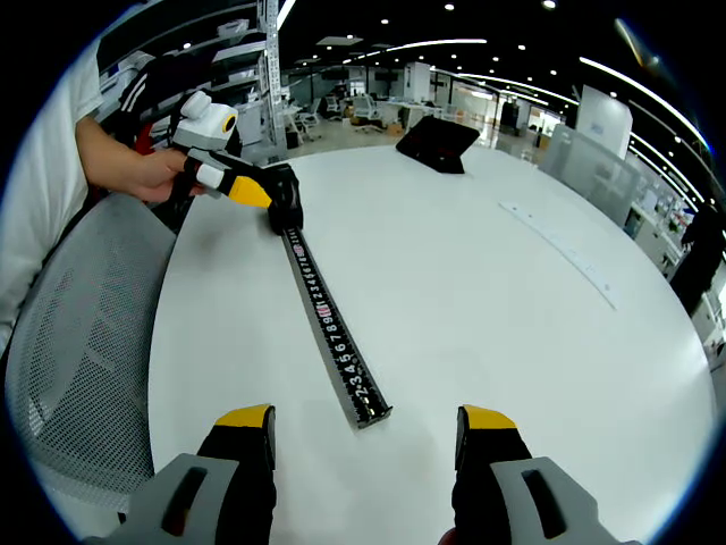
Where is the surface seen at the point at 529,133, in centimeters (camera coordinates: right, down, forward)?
(369.1, -353.6, 367.5)

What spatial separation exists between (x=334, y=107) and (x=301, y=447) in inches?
232.37

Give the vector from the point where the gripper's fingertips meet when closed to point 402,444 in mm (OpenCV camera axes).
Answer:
(20, 46, 14)

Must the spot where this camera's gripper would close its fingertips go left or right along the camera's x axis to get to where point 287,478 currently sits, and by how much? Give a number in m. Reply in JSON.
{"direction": "left", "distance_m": 0.058}

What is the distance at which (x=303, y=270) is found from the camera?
0.243m

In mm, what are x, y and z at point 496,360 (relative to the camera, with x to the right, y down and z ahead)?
(112, 63, 181)

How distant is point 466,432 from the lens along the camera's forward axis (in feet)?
0.243

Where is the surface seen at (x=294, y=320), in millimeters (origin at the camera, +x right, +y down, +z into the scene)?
(-66, 29, 210)

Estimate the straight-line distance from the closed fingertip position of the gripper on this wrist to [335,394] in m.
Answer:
0.051

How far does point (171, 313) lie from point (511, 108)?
6464mm

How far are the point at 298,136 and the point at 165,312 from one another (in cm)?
437.7

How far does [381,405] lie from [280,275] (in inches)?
6.83

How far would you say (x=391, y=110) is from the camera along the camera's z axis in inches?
152.08

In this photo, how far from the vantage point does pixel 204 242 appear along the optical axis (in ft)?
1.002

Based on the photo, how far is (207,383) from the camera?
16.1 cm

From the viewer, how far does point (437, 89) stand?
3.960 m

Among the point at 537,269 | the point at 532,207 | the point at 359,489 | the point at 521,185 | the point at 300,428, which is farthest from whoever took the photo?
the point at 521,185

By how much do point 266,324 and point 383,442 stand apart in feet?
0.469

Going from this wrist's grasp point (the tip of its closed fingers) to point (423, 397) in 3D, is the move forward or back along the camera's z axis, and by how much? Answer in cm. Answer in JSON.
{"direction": "forward", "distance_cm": 3.8}

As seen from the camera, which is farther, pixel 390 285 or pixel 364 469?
pixel 390 285

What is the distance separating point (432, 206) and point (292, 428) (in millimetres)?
352

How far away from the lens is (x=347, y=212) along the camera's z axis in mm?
339

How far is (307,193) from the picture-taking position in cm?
39.2

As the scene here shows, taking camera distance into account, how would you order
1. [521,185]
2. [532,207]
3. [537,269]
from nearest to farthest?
[537,269] < [532,207] < [521,185]

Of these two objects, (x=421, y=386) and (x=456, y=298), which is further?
(x=456, y=298)

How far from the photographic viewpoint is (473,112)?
4023 millimetres

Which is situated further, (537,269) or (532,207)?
(532,207)
